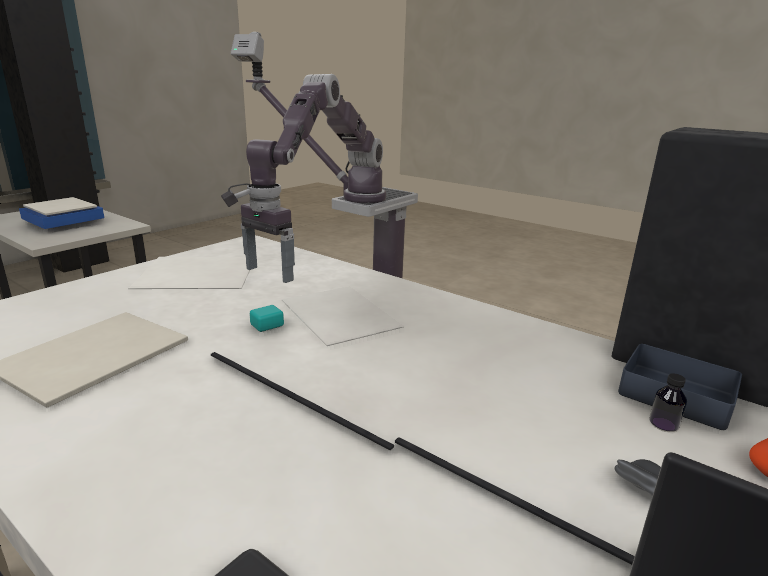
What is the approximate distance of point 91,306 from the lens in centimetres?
127.6

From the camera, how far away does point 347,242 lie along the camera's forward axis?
442.4 cm

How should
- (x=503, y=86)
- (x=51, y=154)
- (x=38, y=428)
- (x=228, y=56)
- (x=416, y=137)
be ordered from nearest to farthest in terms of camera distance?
(x=38, y=428)
(x=51, y=154)
(x=228, y=56)
(x=503, y=86)
(x=416, y=137)

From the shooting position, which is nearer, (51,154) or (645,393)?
(645,393)

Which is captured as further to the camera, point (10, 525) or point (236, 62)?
point (236, 62)

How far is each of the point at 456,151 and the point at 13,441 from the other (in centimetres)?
664.9

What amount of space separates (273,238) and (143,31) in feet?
6.17

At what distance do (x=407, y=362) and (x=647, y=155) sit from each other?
18.135 feet

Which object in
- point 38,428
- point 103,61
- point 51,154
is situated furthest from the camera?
point 103,61

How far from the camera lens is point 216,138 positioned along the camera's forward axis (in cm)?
478.9

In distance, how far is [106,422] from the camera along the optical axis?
2.823 feet

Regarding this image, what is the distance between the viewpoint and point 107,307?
4.179ft

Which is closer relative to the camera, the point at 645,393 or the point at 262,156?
the point at 645,393

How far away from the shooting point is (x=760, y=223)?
88.2cm

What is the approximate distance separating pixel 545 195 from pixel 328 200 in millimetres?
2679

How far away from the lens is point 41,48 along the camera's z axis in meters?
3.16

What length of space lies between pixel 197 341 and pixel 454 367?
0.56 metres

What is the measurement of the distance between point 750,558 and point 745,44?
19.311ft

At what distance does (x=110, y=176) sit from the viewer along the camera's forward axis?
411.2cm

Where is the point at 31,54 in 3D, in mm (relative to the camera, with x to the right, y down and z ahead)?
(-2137, -1416, 3123)

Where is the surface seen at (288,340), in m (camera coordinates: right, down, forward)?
(-0.212, 0.116, 1.143)

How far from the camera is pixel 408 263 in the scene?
397.0cm

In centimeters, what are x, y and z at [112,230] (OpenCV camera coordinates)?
(-122.5, -26.0, 232.5)
